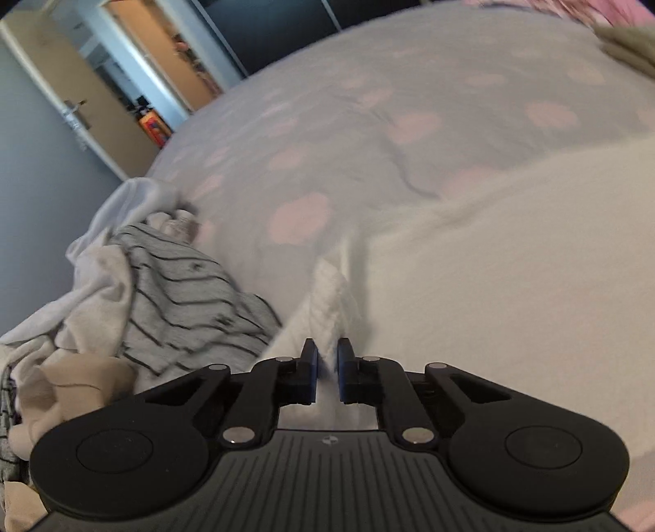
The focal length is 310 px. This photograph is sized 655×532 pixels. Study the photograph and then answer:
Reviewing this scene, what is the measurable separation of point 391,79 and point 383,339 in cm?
48.3

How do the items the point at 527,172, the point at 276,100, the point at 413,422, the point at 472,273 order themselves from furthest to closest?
the point at 276,100 > the point at 527,172 > the point at 472,273 > the point at 413,422

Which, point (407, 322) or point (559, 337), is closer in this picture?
point (559, 337)

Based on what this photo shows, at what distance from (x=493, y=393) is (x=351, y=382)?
0.151 ft

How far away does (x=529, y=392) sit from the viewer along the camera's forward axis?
14.0 centimetres

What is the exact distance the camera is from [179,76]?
2847 mm

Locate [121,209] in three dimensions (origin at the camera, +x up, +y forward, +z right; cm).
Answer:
(9.4, 37.5, -31.3)

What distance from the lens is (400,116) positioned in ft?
1.22

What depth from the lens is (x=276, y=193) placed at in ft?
1.24

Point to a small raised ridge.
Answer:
(334,295)

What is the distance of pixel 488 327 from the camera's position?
0.571 ft

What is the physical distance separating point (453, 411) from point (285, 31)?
2.45 meters

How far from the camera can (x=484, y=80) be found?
0.35 meters

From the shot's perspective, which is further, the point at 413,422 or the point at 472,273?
the point at 472,273

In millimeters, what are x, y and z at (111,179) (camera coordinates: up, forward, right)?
(585, 1504, -1376)

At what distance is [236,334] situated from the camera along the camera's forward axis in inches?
7.79

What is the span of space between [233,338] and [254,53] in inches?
93.71

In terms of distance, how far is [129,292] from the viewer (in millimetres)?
256
